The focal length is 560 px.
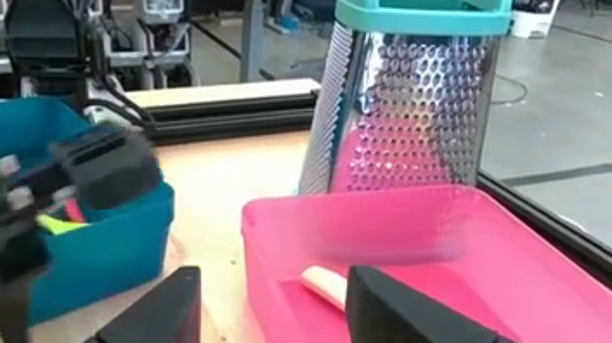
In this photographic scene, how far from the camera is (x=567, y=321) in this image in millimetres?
376

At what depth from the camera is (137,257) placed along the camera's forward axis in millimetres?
373

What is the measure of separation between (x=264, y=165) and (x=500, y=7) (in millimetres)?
272

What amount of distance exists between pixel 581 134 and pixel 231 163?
9.203ft

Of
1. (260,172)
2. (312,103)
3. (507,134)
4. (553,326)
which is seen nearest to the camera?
(553,326)

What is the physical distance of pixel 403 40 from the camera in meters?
0.405

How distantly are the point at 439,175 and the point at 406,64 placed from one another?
0.097 meters

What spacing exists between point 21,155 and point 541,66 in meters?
4.113

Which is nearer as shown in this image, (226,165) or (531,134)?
(226,165)

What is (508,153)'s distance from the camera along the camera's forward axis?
8.819ft

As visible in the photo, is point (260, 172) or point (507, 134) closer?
point (260, 172)

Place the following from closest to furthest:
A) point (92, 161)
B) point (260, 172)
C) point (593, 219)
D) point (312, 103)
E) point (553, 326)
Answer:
point (92, 161)
point (553, 326)
point (260, 172)
point (312, 103)
point (593, 219)

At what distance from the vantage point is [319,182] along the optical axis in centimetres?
45.0

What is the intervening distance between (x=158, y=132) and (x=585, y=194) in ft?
7.201

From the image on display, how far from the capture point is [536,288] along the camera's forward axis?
1.297ft

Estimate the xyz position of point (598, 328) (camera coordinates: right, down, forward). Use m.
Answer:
(0.172, 0.094, 0.358)

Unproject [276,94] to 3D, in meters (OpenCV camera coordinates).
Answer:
(-0.040, -0.099, 0.722)

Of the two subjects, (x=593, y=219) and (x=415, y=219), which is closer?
(x=415, y=219)

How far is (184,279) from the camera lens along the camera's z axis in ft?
0.304

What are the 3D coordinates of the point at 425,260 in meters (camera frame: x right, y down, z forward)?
(0.091, 0.070, 0.454)

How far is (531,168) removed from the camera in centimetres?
255.8

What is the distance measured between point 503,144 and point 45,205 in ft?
9.121

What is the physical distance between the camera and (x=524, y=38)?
15.681 feet
